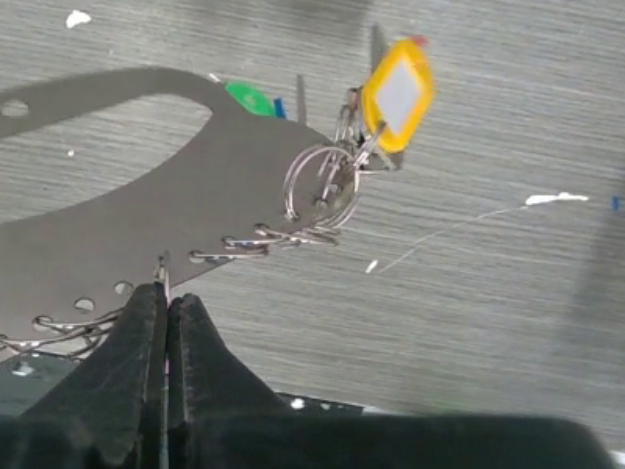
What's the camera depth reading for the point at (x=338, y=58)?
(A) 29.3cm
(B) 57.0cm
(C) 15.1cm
(A)
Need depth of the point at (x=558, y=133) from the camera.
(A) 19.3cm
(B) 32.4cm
(B)
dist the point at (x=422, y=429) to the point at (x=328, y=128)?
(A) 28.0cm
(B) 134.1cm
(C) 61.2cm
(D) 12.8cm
(A)
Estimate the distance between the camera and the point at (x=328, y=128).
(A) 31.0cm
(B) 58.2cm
(A)
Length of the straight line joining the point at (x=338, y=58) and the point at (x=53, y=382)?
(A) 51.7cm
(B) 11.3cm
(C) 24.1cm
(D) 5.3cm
(C)
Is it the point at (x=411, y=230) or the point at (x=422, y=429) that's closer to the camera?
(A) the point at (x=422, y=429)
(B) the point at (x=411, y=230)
(A)
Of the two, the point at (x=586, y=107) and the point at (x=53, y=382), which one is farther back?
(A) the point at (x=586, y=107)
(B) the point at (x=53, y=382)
(B)
